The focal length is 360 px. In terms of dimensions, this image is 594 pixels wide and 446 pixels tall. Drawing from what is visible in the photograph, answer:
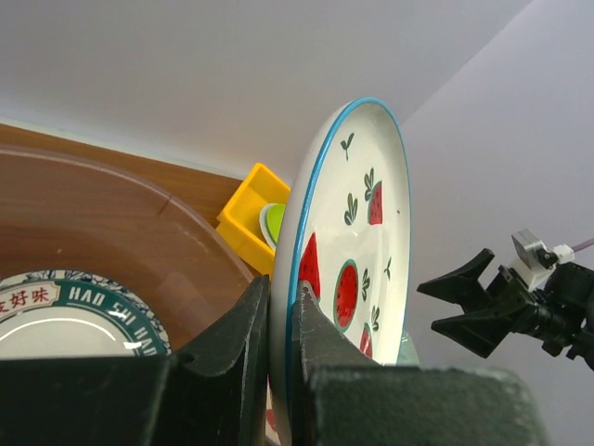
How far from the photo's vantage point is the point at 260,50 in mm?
611

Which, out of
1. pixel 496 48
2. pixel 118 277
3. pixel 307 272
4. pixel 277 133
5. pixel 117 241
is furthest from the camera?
pixel 496 48

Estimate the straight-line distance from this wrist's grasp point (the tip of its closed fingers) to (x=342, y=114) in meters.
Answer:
0.078

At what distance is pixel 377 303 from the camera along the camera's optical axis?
26.7cm

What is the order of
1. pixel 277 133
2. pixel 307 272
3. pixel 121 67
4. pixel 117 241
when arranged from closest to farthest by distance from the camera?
pixel 307 272
pixel 117 241
pixel 121 67
pixel 277 133

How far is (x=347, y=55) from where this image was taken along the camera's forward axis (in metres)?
0.711

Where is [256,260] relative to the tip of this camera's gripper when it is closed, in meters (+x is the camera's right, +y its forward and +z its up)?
(-0.074, 0.494, -0.037)

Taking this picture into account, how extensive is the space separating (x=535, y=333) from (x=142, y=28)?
2.266 feet

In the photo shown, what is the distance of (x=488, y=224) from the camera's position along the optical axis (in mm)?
848

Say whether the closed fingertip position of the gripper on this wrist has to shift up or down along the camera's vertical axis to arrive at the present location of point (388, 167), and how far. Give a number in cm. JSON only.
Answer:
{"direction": "up", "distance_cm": 6.5}

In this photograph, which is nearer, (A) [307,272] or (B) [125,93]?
(A) [307,272]

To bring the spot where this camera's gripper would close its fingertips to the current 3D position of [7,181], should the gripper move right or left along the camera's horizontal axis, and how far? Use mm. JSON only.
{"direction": "left", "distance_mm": 246}

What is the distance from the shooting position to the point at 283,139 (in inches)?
32.50

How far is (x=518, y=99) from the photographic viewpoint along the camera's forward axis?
828 mm

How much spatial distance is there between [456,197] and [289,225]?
0.871 m

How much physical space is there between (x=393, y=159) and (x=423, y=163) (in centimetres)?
76.3

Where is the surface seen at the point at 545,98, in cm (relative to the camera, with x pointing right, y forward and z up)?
(53.9, 79.5, 28.2)

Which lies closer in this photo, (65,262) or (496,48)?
(65,262)

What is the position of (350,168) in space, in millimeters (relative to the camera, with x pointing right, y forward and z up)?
(26, 202, 32)

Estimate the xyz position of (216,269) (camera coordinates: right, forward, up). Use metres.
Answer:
(-0.095, 0.400, -0.048)

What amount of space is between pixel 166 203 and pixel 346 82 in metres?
0.538

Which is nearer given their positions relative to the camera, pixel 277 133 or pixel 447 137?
pixel 277 133

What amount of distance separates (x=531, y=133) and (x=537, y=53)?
0.601 ft

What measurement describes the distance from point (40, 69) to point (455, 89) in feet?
2.873

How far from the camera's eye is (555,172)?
0.773 metres

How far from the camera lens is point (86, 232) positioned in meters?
0.434

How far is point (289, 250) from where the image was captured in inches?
4.70
